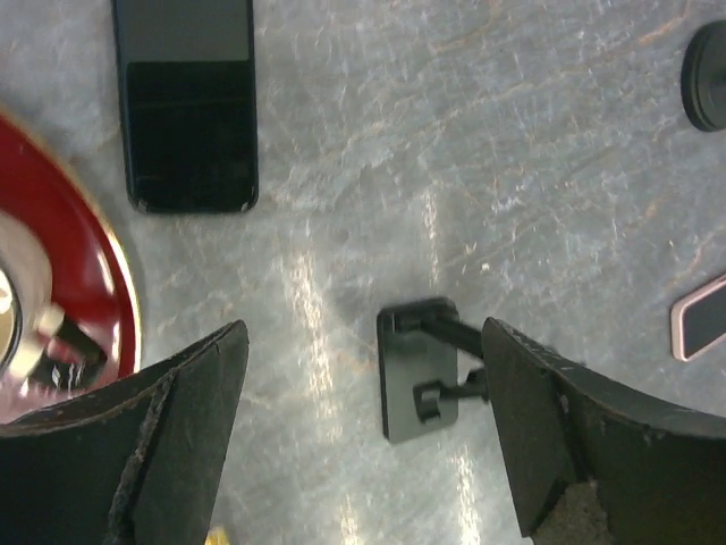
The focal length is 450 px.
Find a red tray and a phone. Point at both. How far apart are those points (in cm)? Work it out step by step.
Red tray: pixel (41, 192), depth ~ 23.5 cm
Phone: pixel (185, 51), depth ~ 25.4 cm
Gap across the image ~ 10.9 cm
Depth gap = 25.4 - 23.5 = 1.9 cm
Total distance = sqrt(gap across the image**2 + depth gap**2) = sqrt(10.9**2 + 1.9**2) = 11.1 cm
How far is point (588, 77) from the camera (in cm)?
40.5
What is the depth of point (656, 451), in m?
0.060
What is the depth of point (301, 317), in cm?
31.9
